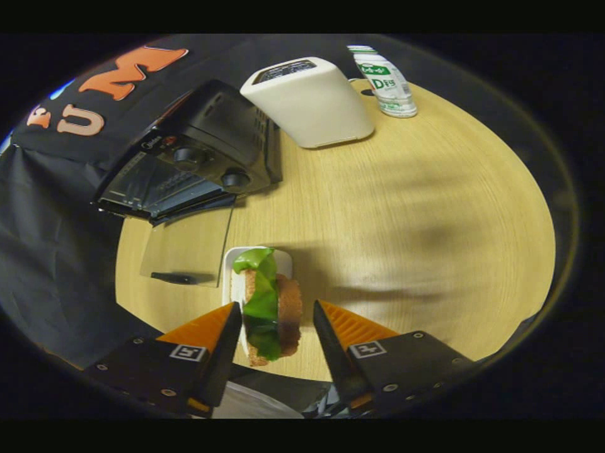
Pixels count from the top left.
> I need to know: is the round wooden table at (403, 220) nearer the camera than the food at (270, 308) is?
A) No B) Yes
A)
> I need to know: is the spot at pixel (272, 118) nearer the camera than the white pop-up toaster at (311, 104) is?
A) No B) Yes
A)
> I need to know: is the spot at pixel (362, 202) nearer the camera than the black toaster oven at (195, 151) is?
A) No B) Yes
A)
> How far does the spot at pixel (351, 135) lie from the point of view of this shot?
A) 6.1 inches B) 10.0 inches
B)
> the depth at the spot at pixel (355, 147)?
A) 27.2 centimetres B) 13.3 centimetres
A)
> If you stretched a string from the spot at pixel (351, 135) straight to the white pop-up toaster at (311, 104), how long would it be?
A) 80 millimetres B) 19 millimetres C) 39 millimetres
A)
